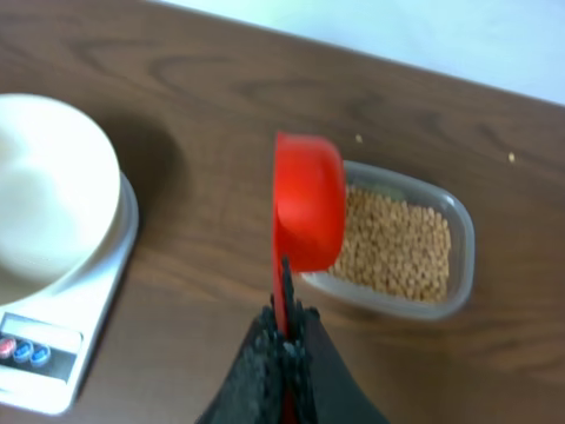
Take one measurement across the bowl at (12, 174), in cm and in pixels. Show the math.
Actual span ≈ 16.0 cm
Edge pixels: (10, 94), (10, 302)
Apparent span = 302 − 94 = 208 px
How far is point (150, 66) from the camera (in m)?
0.449
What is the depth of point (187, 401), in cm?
32.1
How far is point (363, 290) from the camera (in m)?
0.303
